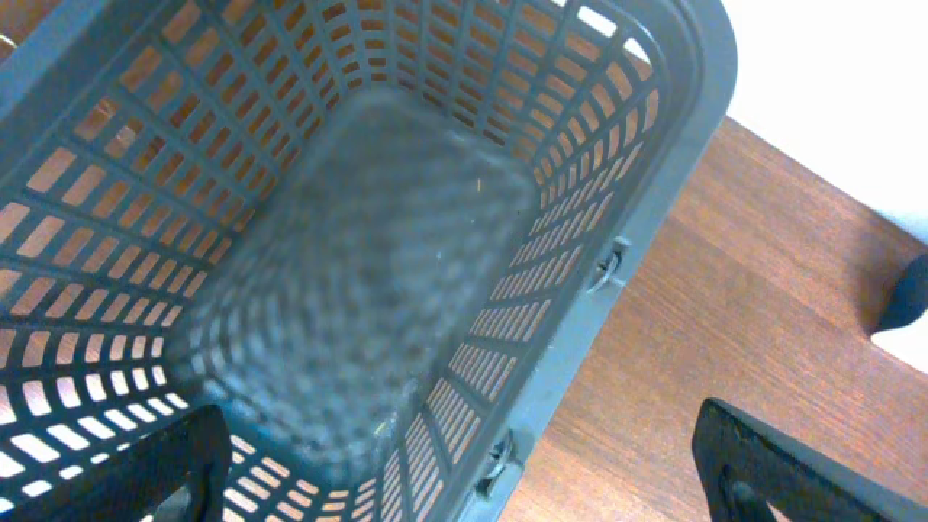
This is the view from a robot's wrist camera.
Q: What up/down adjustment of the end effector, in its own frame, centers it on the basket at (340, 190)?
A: down by 2.9 inches
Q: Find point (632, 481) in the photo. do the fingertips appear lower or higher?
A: higher
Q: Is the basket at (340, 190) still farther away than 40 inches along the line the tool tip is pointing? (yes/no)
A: no
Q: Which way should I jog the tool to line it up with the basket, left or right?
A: left
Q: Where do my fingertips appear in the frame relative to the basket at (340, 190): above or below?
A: below
